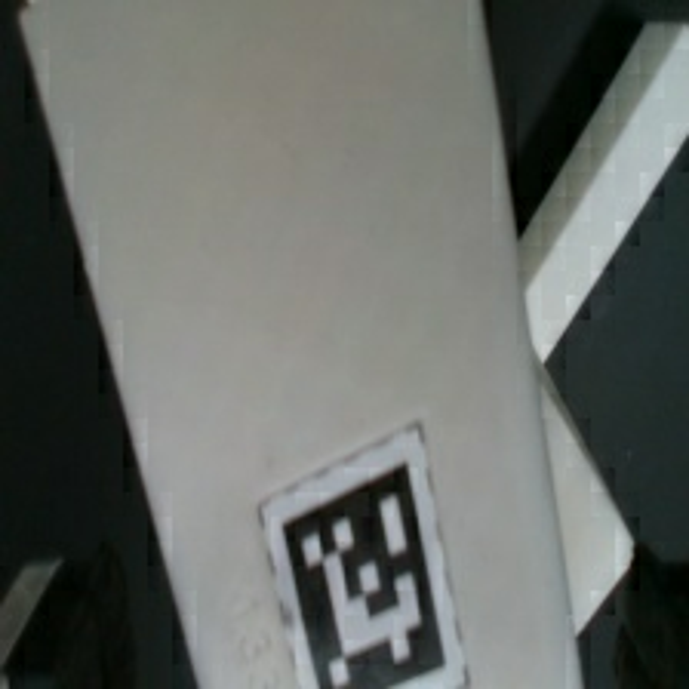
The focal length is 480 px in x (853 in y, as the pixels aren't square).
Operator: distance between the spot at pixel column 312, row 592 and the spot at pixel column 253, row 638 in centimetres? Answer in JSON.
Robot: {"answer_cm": 1.1}
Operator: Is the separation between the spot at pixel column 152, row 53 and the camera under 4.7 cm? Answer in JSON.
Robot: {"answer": false}
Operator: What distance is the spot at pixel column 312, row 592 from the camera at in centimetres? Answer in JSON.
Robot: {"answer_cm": 7.9}
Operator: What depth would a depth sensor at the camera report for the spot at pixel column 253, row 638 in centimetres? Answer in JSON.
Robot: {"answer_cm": 8.1}
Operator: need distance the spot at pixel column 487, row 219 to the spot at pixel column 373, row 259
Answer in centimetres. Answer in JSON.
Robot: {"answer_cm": 1.6}
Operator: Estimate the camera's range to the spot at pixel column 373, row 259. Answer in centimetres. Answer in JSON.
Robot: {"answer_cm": 6.9}
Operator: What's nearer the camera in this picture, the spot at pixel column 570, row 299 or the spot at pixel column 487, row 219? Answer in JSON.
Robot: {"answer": "spot at pixel column 487, row 219"}
